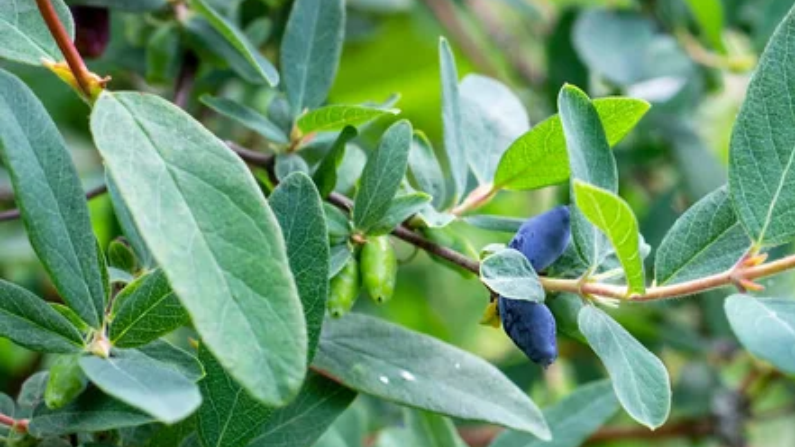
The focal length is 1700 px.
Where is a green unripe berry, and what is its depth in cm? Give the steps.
Location: (379, 269)
Edges: (377, 237), (381, 303)
Size in the image = sqrt((381 - 377)^2 + (303 - 237)^2) = 66 px
Real size ≈ 1.2 cm
Distance = focal length * real size / size in the image = 1700 * 1.2 / 66 = 30.9 cm
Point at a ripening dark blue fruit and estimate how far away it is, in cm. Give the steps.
Location: (545, 237)
Edges: (525, 255), (570, 211)
Size in the image = sqrt((570 - 525)^2 + (255 - 211)^2) = 63 px
Real size ≈ 1.1 cm
Distance = focal length * real size / size in the image = 1700 * 1.1 / 63 = 29.7 cm
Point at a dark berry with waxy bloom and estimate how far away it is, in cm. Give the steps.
Location: (529, 328)
Edges: (505, 298), (552, 359)
Size in the image = sqrt((552 - 505)^2 + (359 - 298)^2) = 77 px
Real size ≈ 1.3 cm
Distance = focal length * real size / size in the image = 1700 * 1.3 / 77 = 28.7 cm
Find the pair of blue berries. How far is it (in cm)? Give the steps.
Location: (539, 256)
Edges: (527, 355), (550, 209)
Size in the image = sqrt((550 - 527)^2 + (355 - 209)^2) = 148 px
Real size ≈ 2.5 cm
Distance = focal length * real size / size in the image = 1700 * 2.5 / 148 = 28.7 cm
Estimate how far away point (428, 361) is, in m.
0.306
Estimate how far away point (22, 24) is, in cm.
28.3
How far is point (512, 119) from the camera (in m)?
0.340
